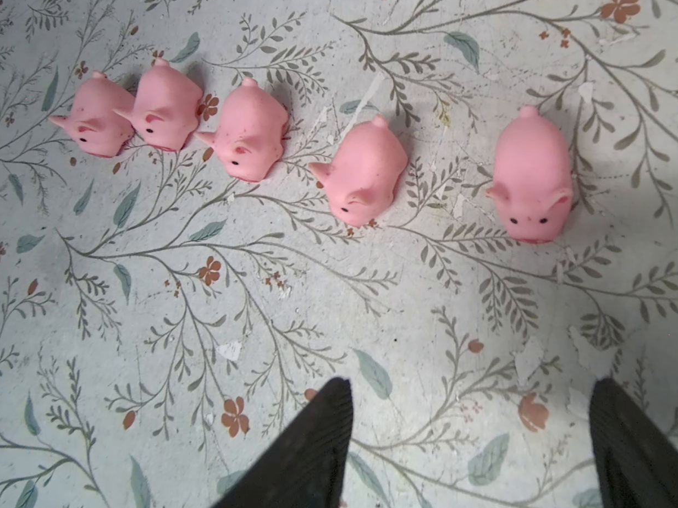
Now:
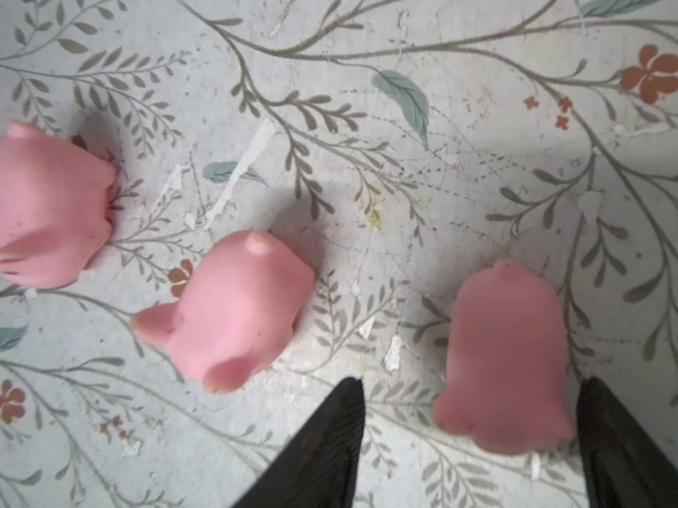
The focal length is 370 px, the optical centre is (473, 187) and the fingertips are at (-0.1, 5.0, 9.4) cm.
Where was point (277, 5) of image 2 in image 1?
[387, 7]
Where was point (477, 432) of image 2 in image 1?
[515, 223]
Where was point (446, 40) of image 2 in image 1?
[489, 9]
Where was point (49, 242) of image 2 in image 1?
[257, 144]
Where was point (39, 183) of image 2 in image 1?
[256, 109]
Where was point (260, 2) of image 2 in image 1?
[377, 7]
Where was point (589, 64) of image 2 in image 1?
[579, 7]
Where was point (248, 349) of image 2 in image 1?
[370, 184]
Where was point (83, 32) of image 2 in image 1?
[275, 40]
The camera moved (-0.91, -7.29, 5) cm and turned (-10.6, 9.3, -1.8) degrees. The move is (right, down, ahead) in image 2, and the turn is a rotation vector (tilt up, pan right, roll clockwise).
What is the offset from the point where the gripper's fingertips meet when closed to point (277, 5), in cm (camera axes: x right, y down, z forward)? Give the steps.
Match in image 1: (387, 7)
Lens distortion: small, but non-square pixels can throw off triangulation
Estimated depth ≈ 12.3 cm
Right of the camera ≈ -6.5 cm
Down from the camera ≈ -5.6 cm
Offset = (right, down, depth) - fingertips = (-6.5, -5.6, 12.3) - (-0.1, 5.0, 9.4) = (-6.4, -10.6, 2.9) cm
Between the fingers? no
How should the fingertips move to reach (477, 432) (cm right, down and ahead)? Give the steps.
Match in image 1: (515, 223)
Lens distortion: small
Corrected for the turn = (515, 223) rotated by (10.6, -9.3, 1.8) degrees = (455, 155)
Shift in y = 155 - 432 = -277 px
Pixels from centre = 155 - 187 = -32 px
Depth = (focal length · move down - pixels from centre · move ahead) / shift = (370 · (-7.29) - (-32) · 5) / (-277) = (-2697.3 - (-160)) / (-277) = -2537.3 / (-277) = 9.2 cm
Right of the camera ≈ 0.1 cm
Down from the camera ≈ 5.7 cm
Offset = (right, down, depth) - fingertips = (0.1, 5.7, 9.2) - (-0.1, 5.0, 9.4) = (0.2, 0.7, -0.2) cm
Between the fingers? yes
